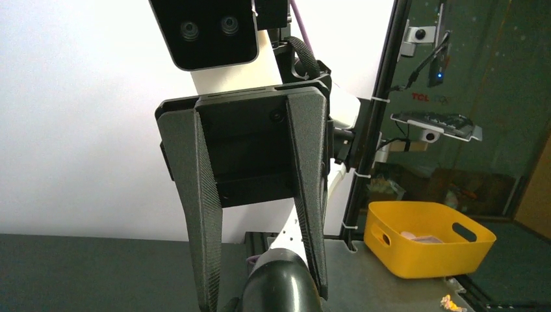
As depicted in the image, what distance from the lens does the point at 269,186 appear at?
16.6 cm

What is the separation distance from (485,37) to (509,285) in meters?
2.048

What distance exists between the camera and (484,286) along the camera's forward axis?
0.707 meters

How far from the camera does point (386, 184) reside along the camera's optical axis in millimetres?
2977

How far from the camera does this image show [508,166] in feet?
9.660

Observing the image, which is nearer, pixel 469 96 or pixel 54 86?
pixel 54 86

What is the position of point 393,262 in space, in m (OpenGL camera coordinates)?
(0.289, -0.261, -0.701)

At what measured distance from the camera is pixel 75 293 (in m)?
0.523

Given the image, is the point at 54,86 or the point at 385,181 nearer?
the point at 54,86

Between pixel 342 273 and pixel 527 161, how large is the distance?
3.328m

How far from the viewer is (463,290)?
2.250ft

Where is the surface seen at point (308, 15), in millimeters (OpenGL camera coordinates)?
(71, 323, -638)

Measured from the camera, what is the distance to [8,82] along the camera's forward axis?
58.7cm

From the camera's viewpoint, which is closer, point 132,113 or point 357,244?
point 132,113

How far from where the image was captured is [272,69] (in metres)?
0.151

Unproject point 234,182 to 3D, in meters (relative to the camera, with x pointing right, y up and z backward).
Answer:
(-0.024, -0.014, -0.158)

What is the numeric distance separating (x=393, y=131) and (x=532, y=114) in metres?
2.952

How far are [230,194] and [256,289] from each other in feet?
0.288

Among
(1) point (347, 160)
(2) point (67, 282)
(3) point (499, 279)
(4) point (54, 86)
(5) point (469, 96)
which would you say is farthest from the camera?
(5) point (469, 96)

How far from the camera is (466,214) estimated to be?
124.69 inches

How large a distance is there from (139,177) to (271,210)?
35.2cm

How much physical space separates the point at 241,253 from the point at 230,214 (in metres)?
0.112

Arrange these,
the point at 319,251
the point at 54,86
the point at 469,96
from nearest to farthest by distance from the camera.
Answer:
1. the point at 319,251
2. the point at 54,86
3. the point at 469,96
